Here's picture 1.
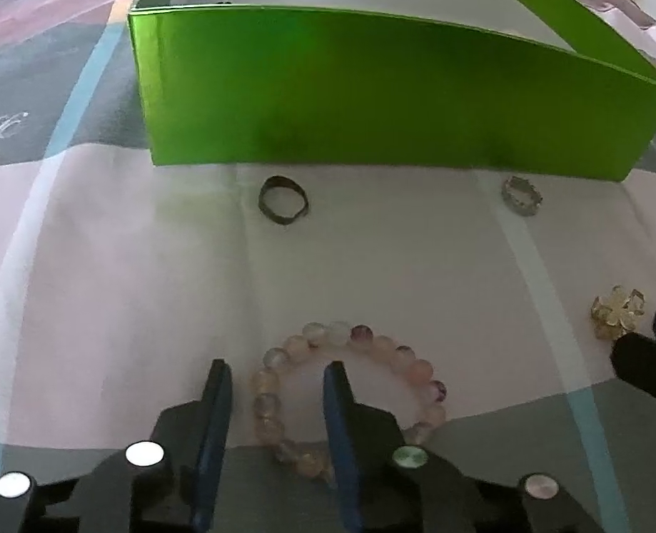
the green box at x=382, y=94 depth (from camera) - 16.3 cm
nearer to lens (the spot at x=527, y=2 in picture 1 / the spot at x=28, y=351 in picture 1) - the spot at x=28, y=351 in picture 1
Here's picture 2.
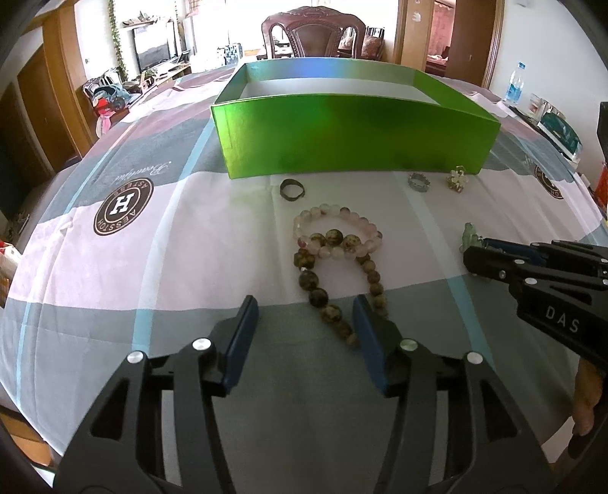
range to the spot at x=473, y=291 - 13.0 cm
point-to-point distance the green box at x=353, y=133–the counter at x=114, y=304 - 22.6 cm
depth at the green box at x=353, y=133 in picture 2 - 17.1 cm
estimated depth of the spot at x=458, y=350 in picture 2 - 10.7 cm
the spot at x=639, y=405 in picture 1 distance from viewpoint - 14.6 cm
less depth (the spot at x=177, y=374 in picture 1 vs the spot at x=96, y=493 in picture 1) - the spot at x=96, y=493 in picture 1
